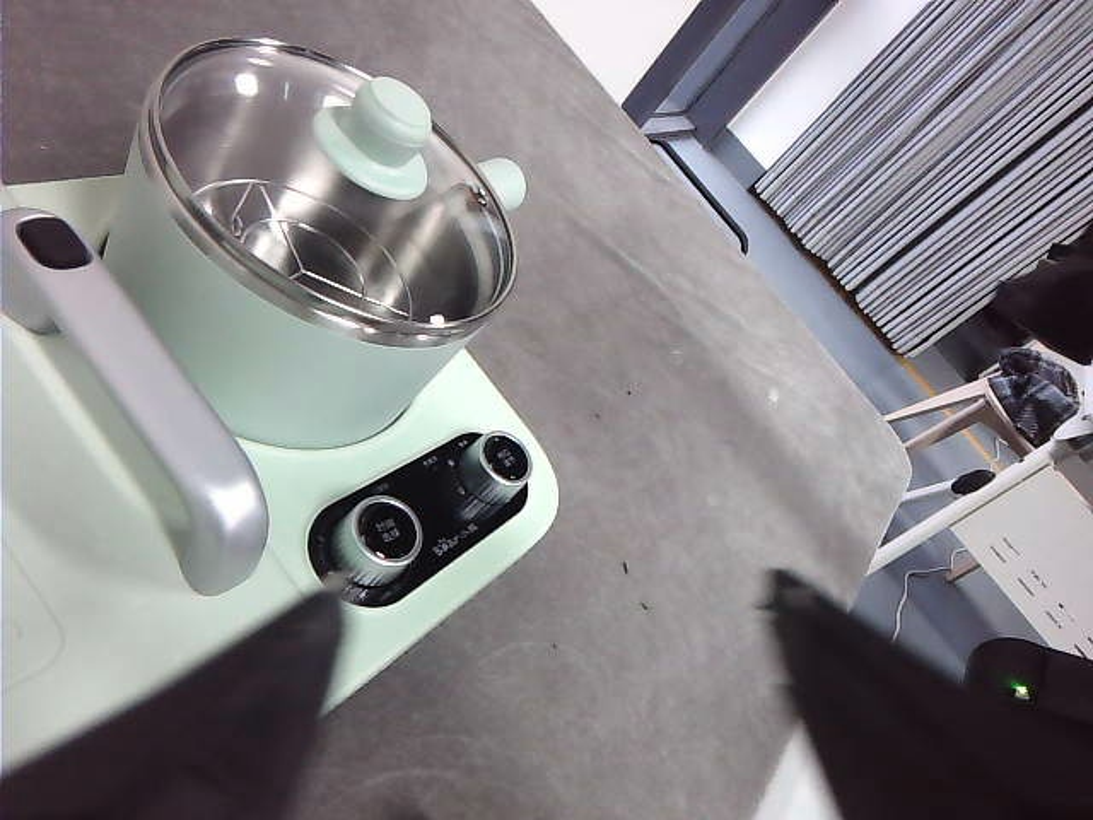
<question>Which one is physically more compact, the knob at (378, 538) or the lid at (313, 175)?</question>
<answer>The knob.</answer>
<question>Which vertical direction in the image is the lid at (313, 175) from the knob at (378, 538)? Answer up or down.</question>
<answer>Up.</answer>
